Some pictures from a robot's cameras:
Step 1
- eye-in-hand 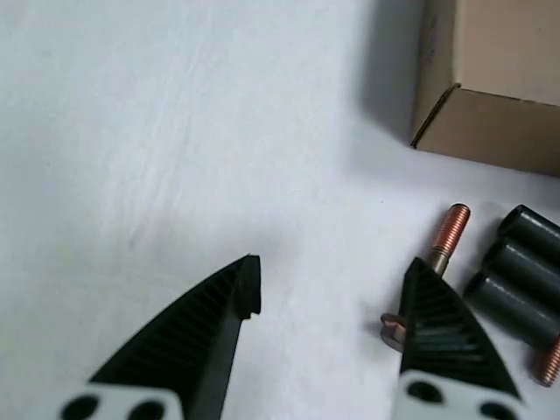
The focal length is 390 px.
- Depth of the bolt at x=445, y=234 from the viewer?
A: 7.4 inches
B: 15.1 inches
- A
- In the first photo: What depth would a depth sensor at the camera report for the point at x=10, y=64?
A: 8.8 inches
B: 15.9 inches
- A
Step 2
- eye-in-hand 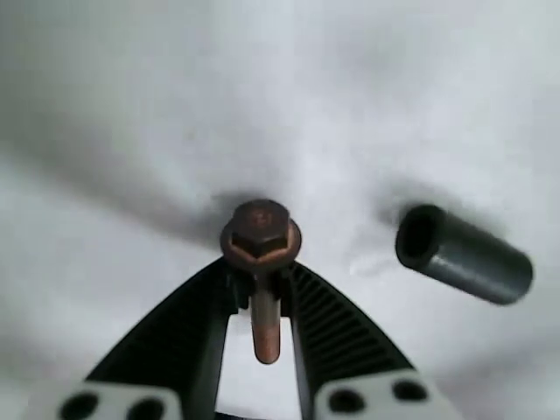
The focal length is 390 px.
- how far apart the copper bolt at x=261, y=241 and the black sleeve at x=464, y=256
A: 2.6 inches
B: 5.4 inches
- A
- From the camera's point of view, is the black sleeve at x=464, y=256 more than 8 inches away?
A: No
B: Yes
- A
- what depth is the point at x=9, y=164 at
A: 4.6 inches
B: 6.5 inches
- A
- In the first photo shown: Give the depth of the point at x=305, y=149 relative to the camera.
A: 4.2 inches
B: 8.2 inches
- B
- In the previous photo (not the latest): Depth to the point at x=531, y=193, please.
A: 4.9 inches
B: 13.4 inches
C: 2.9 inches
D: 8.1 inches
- D
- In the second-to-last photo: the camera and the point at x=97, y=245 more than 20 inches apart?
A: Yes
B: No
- B
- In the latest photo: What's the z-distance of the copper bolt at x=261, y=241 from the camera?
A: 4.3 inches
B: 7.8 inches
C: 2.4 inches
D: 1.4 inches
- A
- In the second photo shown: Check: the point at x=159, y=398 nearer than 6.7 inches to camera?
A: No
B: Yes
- B
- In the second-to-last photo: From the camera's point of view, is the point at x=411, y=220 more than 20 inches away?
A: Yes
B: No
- B
